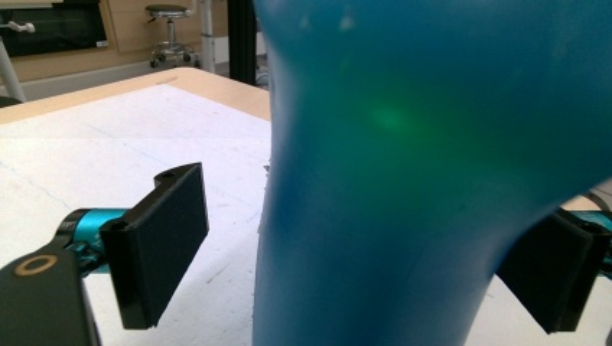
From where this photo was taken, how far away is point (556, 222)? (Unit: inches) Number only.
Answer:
2.7
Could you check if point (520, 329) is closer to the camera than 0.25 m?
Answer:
yep
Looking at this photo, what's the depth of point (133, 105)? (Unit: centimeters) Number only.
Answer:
34.5
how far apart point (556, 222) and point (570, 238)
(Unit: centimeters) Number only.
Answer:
0.4
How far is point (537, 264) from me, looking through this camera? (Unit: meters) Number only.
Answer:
0.074
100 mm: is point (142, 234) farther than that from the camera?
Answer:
nope
